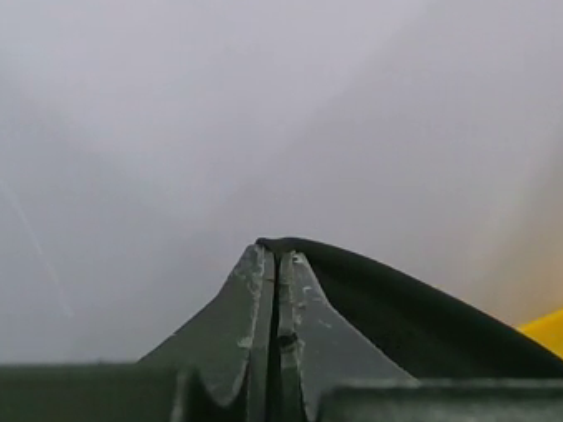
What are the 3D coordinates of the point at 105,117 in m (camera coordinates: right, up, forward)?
(-0.187, 0.100, 0.686)

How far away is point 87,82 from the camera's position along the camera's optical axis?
661 mm

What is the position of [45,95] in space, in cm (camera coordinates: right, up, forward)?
(-24.0, 11.8, 65.5)

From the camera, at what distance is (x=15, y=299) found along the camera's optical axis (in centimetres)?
76.4

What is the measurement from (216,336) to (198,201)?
683mm

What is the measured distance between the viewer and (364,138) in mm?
794

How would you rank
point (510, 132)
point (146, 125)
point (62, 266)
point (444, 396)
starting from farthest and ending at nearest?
point (510, 132), point (62, 266), point (146, 125), point (444, 396)

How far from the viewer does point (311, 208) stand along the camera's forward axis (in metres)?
0.823

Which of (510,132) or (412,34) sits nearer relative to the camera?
(412,34)

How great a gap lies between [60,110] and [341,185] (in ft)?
1.138

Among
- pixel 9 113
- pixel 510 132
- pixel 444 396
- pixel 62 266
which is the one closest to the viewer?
pixel 444 396

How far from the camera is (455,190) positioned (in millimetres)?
877

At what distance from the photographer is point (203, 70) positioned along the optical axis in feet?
2.270

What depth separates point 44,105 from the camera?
0.660m

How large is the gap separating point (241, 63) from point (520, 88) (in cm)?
37.4

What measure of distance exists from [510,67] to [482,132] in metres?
0.090

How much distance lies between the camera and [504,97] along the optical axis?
2.701ft

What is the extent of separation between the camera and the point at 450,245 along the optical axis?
92.3 centimetres

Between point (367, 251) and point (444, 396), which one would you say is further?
point (367, 251)

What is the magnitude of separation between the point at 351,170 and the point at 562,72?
1.008 ft

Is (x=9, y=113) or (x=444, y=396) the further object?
(x=9, y=113)

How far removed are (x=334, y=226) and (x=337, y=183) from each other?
2.54 inches

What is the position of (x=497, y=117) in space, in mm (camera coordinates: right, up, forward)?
(282, 123, 836)
